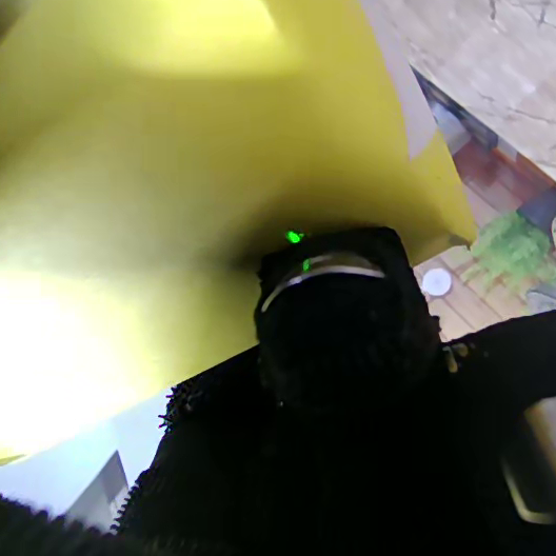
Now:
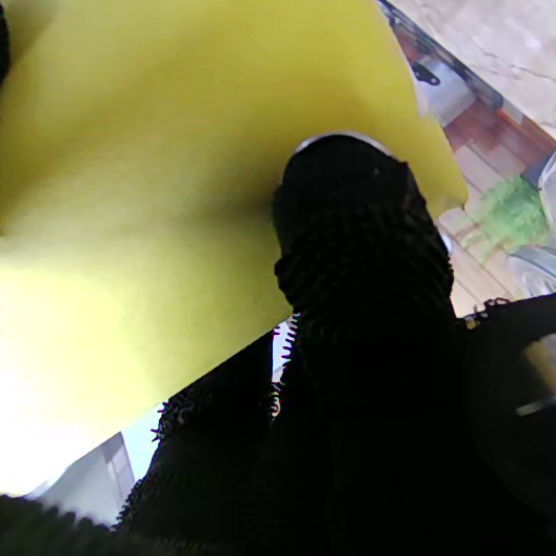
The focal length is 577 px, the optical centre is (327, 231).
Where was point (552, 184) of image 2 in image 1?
out of view
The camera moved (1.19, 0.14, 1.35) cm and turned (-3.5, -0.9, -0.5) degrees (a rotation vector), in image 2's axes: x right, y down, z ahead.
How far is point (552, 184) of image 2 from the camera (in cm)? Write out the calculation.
Match in image 1: out of view, so can't triangulate
Depth by eye ~ 13.1 cm
